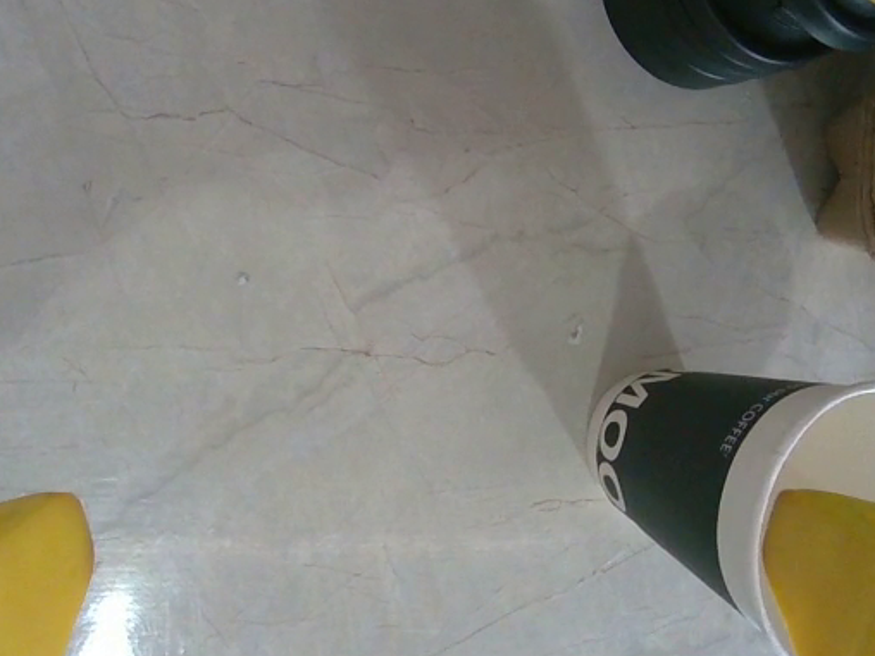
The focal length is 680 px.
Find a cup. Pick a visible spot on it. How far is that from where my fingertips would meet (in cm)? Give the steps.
Where the fingertips would meet: at (426, 530), depth ≈ 9.3 cm
Cup: at (693, 451), depth ≈ 21.4 cm
Ahead = object depth − fingertip depth = 21.4 − 9.3 = 12.1 cm
Right of the fingertips ≈ 8.6 cm
Down from the fingertips ≈ 2.1 cm
Distance = √(ahead² + right² + down²) = √(12.1² + 8.6² + 2.1²) = 15.0 cm
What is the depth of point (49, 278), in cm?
22.8
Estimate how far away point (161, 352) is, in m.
0.24
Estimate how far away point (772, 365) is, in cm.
31.2
